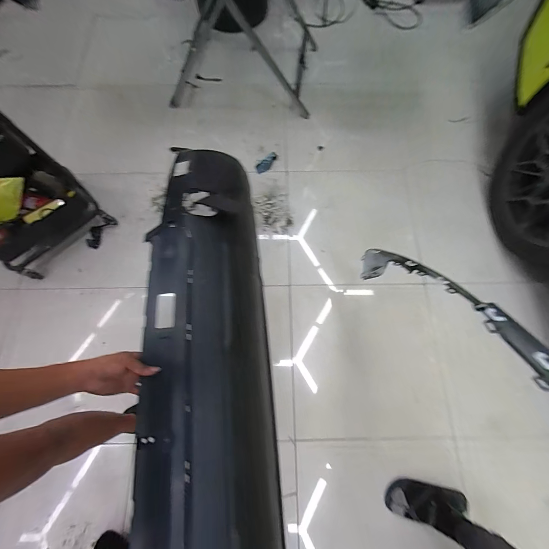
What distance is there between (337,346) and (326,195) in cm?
74.8

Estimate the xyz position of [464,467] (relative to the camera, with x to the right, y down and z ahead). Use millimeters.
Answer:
(724, 735, 984)

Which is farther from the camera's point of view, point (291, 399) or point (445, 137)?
point (445, 137)

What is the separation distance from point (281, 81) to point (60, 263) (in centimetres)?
149.1

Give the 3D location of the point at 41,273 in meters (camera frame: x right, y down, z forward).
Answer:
(-1.068, -0.005, 1.181)

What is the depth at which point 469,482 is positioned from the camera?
96.0cm

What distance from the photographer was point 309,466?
95.7 centimetres

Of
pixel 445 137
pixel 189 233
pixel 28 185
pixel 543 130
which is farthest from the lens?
pixel 445 137

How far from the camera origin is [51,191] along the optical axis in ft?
3.729

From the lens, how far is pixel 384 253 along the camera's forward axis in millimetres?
808

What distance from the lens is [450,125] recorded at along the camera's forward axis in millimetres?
1456

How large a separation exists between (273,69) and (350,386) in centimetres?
173.9

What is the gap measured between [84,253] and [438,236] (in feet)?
5.449

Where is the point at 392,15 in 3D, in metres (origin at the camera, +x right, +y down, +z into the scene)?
(0.697, -1.524, 1.518)

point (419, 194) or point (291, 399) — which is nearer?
point (291, 399)

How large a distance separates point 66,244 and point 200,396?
45.76 inches

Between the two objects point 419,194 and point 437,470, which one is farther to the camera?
point 419,194

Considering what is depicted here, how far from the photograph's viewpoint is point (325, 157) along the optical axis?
136.1cm

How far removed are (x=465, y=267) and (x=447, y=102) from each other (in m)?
1.000

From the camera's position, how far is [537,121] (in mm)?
1005

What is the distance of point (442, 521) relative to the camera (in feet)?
2.790

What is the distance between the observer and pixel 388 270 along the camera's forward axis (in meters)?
1.124

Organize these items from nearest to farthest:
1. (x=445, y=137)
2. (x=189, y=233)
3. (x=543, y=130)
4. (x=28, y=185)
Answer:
1. (x=189, y=233)
2. (x=543, y=130)
3. (x=28, y=185)
4. (x=445, y=137)
